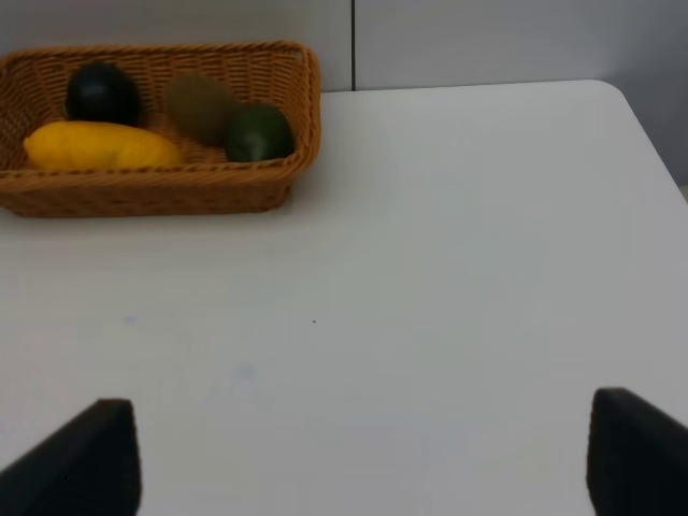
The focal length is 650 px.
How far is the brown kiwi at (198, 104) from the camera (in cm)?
54.7
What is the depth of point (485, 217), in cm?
50.4
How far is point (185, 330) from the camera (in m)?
0.437
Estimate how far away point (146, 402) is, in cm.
39.8
